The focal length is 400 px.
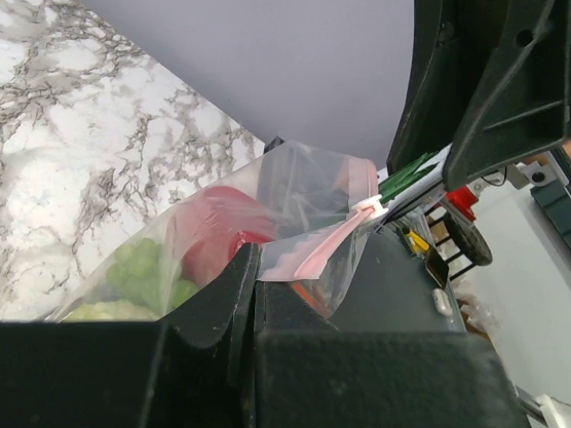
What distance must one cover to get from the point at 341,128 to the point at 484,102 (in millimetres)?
613

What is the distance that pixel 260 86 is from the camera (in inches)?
29.44

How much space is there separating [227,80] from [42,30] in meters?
0.306

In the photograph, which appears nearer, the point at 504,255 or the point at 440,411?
the point at 440,411

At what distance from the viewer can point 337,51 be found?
70.5 cm

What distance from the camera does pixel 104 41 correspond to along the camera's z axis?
2.019 feet

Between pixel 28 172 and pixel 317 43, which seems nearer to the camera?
pixel 28 172

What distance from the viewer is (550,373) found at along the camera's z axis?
2.145m

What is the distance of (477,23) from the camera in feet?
0.758

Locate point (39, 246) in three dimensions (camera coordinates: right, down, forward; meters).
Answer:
(-0.229, 0.031, 0.364)

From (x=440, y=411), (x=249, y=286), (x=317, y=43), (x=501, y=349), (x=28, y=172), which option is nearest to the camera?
(x=440, y=411)

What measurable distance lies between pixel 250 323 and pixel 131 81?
2.011ft

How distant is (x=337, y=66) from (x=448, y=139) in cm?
51.9

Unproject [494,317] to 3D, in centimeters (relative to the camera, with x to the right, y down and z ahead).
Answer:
(126.6, 62.9, 246.9)

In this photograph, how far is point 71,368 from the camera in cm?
3.1

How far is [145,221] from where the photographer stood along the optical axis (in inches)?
18.46

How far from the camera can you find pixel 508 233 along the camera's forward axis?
2657 mm

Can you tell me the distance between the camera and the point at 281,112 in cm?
78.1

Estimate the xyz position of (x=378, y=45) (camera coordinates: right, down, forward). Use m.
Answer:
(0.161, -0.293, 0.697)

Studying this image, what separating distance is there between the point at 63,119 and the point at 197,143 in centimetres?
20.9

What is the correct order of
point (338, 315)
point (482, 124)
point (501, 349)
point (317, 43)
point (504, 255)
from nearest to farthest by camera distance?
point (482, 124), point (338, 315), point (317, 43), point (501, 349), point (504, 255)

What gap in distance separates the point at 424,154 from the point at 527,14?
82 millimetres

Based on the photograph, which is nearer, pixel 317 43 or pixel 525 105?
pixel 525 105
